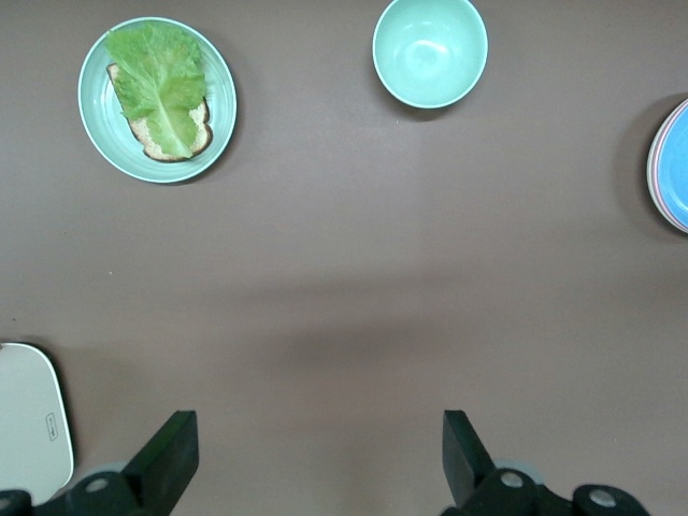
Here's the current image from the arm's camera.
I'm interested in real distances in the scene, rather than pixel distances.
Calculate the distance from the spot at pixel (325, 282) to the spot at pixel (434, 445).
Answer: 11.7 in.
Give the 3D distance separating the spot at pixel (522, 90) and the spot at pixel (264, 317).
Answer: 18.2 in.
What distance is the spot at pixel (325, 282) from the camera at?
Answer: 22.8 in.
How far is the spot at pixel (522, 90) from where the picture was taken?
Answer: 21.3 in.
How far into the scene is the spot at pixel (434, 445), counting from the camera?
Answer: 24.4 in.
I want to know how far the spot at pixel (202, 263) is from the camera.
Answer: 22.8 in.
